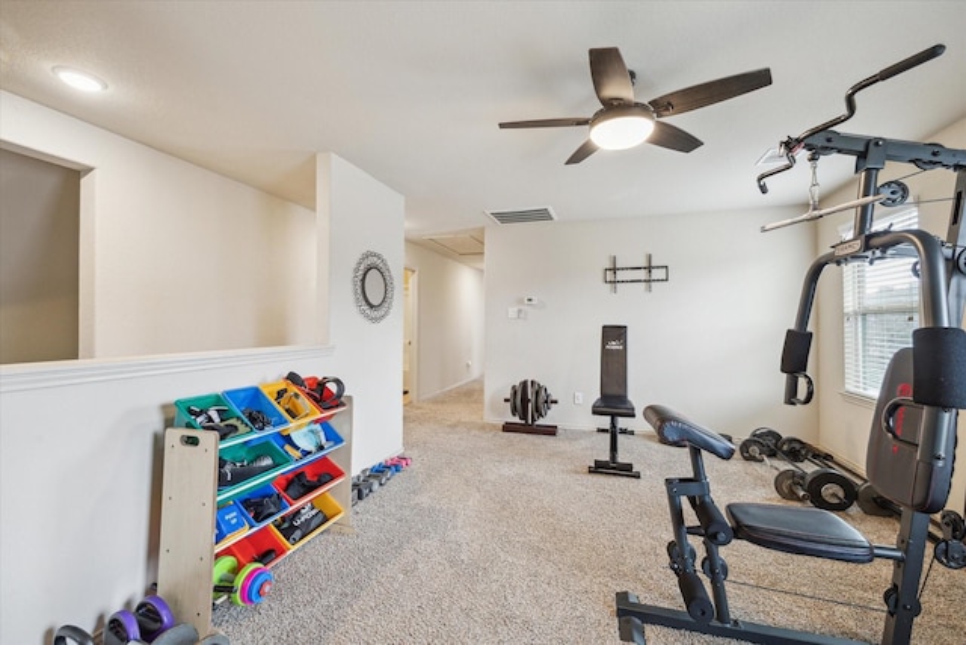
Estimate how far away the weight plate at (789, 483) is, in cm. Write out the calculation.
Opposite edges: (789, 469), (789, 500)
True size ~ 22.2 cm
Size in pixels = 500 - 469 = 31 px
Focal length ~ 390 px
Depth = focal length * true size / size in pixels = 390 * 22.2 / 31 = 279.3 cm
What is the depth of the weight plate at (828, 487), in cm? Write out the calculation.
Opposite edges: (804, 490), (858, 490)
True size ~ 35.3 cm
Size in pixels = 858 - 804 = 54 px
Depth = focal length * true size / size in pixels = 390 * 35.3 / 54 = 254.9 cm
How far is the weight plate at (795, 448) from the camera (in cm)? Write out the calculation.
Opposite edges: (777, 449), (809, 449)
True size ~ 27.3 cm
Size in pixels = 809 - 777 = 32 px
Depth = focal length * true size / size in pixels = 390 * 27.3 / 32 = 332.7 cm
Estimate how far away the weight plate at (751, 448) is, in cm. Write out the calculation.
Opposite edges: (738, 449), (767, 449)
True size ~ 25.4 cm
Size in pixels = 767 - 738 = 29 px
Depth = focal length * true size / size in pixels = 390 * 25.4 / 29 = 341.6 cm
